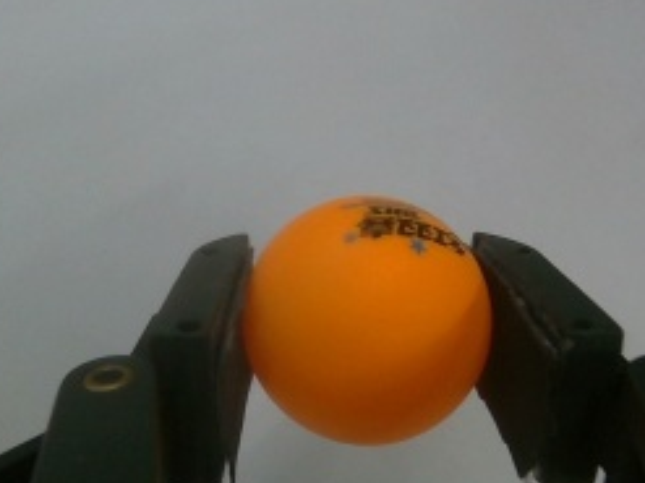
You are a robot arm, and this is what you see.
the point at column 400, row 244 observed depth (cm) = 7
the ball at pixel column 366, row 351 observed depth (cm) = 7
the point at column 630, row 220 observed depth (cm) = 27
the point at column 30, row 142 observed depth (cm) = 20
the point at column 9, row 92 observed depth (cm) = 21
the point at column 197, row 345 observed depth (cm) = 7
